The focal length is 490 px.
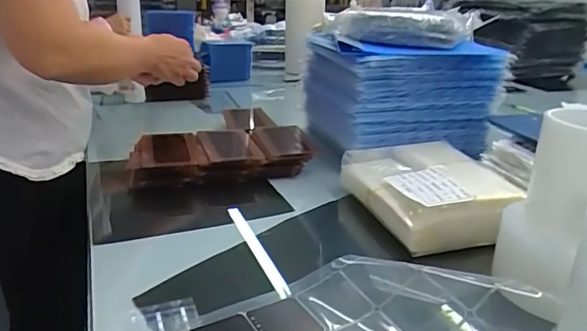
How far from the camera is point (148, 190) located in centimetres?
67.7

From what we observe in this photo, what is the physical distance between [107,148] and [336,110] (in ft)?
1.73

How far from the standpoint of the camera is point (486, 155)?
2.189ft

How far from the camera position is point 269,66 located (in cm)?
162.7

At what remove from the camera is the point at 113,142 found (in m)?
1.03

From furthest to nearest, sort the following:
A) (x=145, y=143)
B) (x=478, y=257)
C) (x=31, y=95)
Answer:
1. (x=145, y=143)
2. (x=31, y=95)
3. (x=478, y=257)

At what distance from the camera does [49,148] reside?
758mm

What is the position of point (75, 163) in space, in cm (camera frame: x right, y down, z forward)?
(-35.3, -0.3, 79.3)

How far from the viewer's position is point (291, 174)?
738 mm

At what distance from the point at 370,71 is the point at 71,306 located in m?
0.65

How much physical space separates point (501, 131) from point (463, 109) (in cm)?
7.8

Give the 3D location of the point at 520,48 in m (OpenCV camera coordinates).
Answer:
(0.662, -0.339, 1.424)

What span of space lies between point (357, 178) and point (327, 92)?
0.22 meters

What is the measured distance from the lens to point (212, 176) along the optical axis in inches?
27.30

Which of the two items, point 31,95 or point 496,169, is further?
point 31,95

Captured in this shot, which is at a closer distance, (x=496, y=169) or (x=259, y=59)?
(x=496, y=169)

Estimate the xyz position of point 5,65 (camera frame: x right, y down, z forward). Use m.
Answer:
(-0.402, -0.140, 0.684)

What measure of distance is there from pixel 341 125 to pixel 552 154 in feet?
1.19

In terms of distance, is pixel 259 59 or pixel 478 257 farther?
pixel 259 59

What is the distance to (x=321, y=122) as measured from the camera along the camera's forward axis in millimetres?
850

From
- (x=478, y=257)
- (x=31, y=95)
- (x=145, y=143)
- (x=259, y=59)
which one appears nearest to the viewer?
(x=478, y=257)

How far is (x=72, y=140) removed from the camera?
0.79m

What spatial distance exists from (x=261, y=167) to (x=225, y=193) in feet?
0.21
